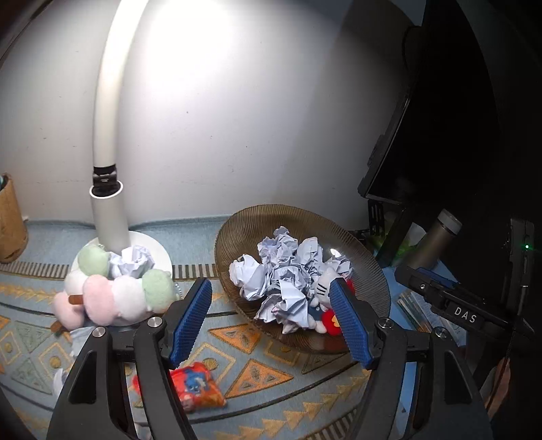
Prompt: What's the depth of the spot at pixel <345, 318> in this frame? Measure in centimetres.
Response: That's 9 cm.

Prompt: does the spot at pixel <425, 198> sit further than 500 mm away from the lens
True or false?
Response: False

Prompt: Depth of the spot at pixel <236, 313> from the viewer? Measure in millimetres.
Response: Close to 257 mm.

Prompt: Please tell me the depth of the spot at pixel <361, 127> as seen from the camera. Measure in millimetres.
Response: Close to 353 mm.

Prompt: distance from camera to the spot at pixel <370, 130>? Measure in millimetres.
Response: Roughly 364 mm.

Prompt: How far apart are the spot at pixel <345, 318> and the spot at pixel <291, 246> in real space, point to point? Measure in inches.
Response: Estimated: 10 in.

